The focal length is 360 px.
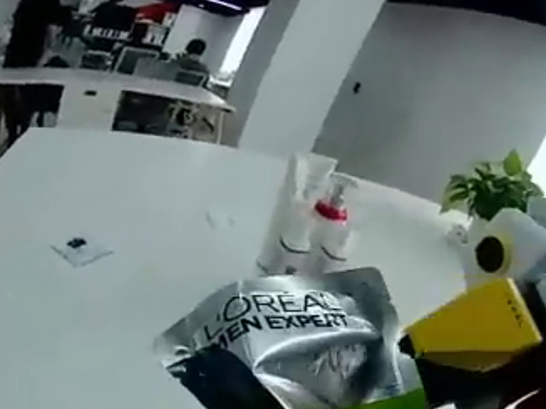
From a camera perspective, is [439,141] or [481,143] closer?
[481,143]

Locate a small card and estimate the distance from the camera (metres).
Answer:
(82, 248), 0.413 metres

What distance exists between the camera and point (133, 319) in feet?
1.081

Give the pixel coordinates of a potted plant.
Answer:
[496,186]

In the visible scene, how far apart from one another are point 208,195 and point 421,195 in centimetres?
253.1

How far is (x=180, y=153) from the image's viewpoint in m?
0.934

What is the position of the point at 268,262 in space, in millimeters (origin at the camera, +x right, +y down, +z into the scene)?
(-5, 70, 426)

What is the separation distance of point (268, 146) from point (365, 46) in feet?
5.770

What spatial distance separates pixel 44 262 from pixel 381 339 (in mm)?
403

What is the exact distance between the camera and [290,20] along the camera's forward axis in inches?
97.45

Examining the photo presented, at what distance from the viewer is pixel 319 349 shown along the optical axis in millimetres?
112

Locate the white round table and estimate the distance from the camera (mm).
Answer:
[36,362], 235 mm

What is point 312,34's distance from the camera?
101.98 inches

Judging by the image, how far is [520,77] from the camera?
220.0 centimetres

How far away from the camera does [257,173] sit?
95.6 centimetres

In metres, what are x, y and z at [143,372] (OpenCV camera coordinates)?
(-0.119, 0.137, 0.270)

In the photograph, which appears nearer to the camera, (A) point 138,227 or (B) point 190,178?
(A) point 138,227

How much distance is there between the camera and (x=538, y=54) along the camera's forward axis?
2069mm

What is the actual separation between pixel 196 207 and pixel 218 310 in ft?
1.733

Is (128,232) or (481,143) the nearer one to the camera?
(128,232)
